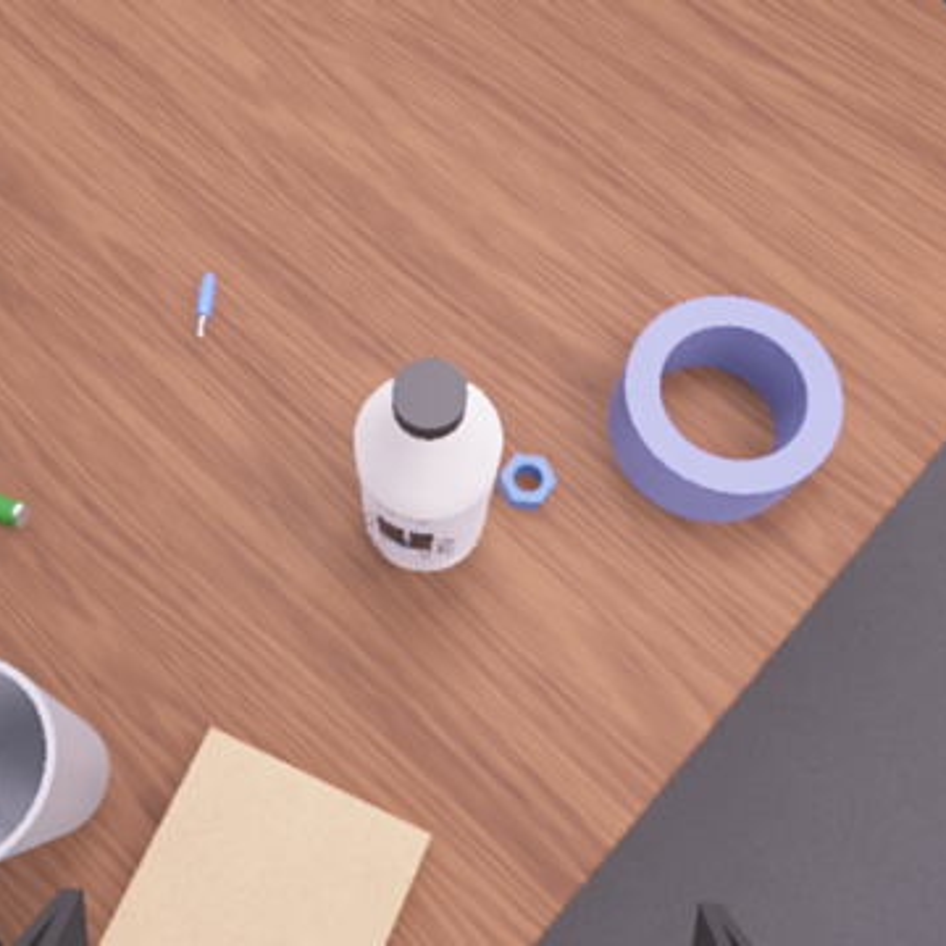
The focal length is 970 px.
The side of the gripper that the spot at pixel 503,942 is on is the right.
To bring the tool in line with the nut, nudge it right.
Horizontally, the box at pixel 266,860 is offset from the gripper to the left.
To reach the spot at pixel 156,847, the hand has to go left.
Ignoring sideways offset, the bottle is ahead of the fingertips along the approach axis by 29.0cm.
